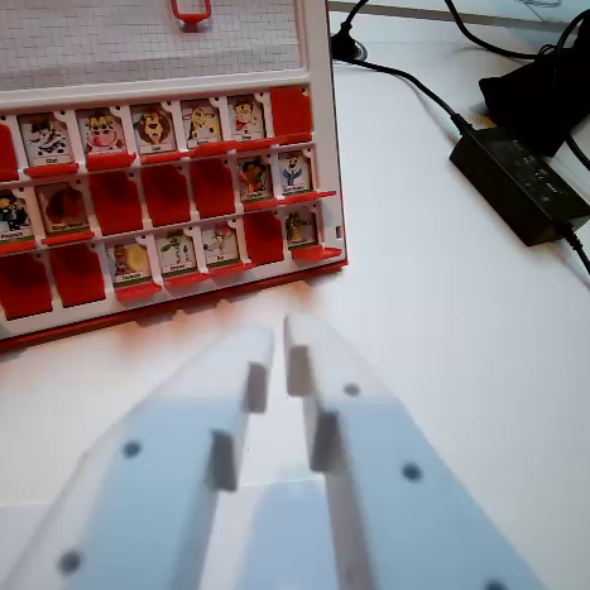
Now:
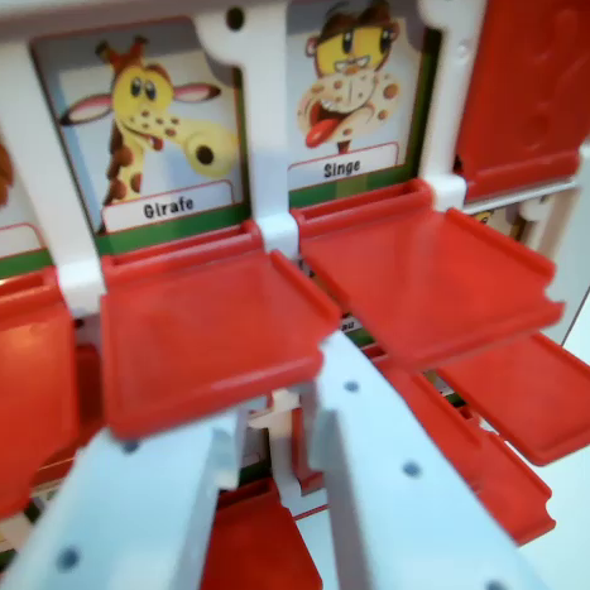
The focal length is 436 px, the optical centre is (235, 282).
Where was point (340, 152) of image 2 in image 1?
[245, 132]
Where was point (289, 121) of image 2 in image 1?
[231, 123]
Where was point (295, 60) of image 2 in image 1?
[230, 109]
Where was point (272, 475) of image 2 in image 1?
[239, 260]
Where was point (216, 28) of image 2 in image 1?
[213, 100]
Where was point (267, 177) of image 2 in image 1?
[226, 133]
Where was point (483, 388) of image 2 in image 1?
[297, 198]
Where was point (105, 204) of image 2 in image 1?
[188, 140]
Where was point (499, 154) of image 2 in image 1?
[285, 131]
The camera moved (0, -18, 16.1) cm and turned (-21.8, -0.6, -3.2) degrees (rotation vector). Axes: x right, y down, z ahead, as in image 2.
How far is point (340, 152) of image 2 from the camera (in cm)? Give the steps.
In image 1: (245, 132)
Lens distortion: small
Without the rotation = (245, 132) rotated by (21.8, 0.6, 3.2) degrees = (269, -93)
Shift in y = -93 - 152 = -245 px
Pixels from centre = -93 - 282 = -375 px
Depth = (focal length * move down - pixels from centre * move ahead) / shift = (436 * (-18) - (-375) * 16.1) / (-245) = (-7848 - (-6037.5)) / (-245) = -1810.5 / (-245) = 7.4 cm
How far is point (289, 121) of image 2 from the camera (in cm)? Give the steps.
In image 1: (231, 123)
Lens distortion: small
Without the rotation = (231, 123) rotated by (21.8, 0.6, 3.2) degrees = (252, -108)
Shift in y = -108 - 121 = -229 px
Pixels from centre = -108 - 282 = -390 px
Depth = (focal length * move down - pixels from centre * move ahead) / shift = (436 * (-18) - (-390) * 16.1) / (-229) = (-7848 - (-6279)) / (-229) = -1569 / (-229) = 6.9 cm
